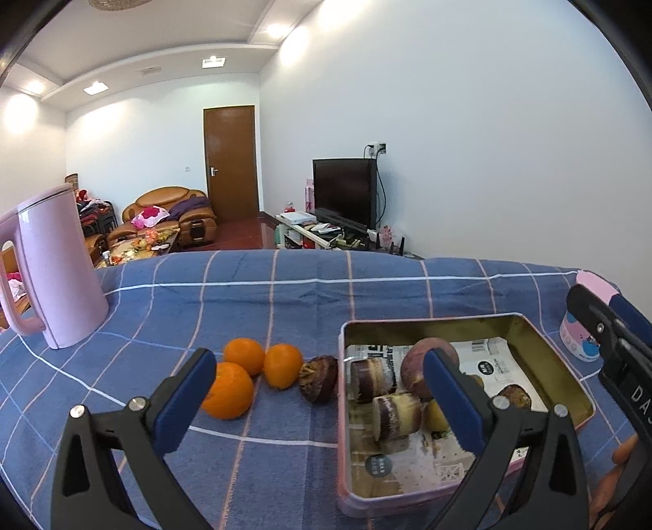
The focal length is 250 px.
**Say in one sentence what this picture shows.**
It shows a gripper's view over a cloth-covered table with food and a tray on it, with a living room in the background.

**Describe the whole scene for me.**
A table covered with a blue checked cloth holds some orange fruit, a tall pink pitcher and a tray lined with newspaper. Black gripper jaws reach in from the bottom of the view. Behind the table is a living room with white walls, a brown leather sofa, a television and a brown door.

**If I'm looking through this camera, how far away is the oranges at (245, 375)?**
0.18 m

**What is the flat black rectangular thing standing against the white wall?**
It is a television.

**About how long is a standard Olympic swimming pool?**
50 metres

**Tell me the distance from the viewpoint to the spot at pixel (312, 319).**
0.26 m

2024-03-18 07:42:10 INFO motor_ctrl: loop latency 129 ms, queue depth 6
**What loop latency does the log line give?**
129 ms

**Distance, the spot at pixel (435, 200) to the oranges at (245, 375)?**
1.30 m

